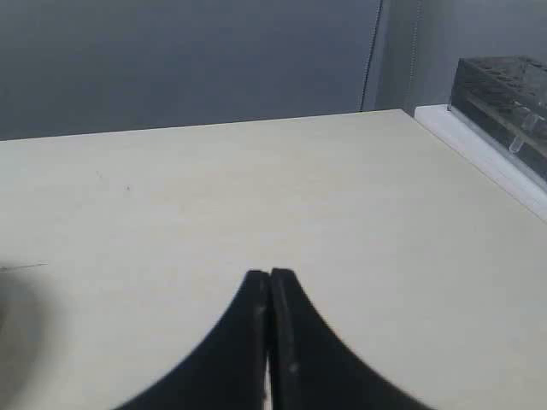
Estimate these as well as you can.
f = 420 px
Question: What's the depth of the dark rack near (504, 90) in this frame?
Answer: Around 55.3 cm.

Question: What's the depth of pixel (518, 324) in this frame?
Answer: Around 33.4 cm.

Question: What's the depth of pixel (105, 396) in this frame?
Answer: Around 28.9 cm.

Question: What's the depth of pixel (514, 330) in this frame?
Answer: Around 33.0 cm.

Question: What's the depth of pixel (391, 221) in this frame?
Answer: Around 44.5 cm.

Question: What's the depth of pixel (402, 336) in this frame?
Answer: Around 32.5 cm.

